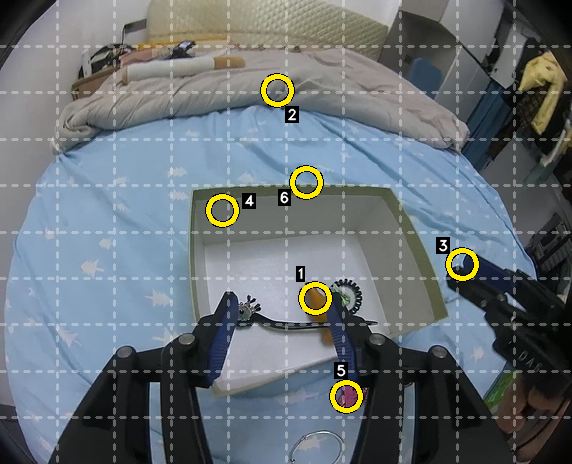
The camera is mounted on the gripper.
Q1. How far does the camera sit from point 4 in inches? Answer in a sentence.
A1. Point 4 lies at roughly 9.0in from the camera.

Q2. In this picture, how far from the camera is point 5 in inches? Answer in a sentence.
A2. The camera depth at point 5 is 8.1in.

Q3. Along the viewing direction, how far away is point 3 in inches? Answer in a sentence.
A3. Along the camera's viewing axis, point 3 is 14.2in out.

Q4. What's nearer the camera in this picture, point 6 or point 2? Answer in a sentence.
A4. From the camera's viewpoint, the closer of point 6 and point 2 is point 6.

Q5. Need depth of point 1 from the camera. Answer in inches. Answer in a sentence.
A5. Relative to the camera, point 1 sits at a depth of 10.4in.

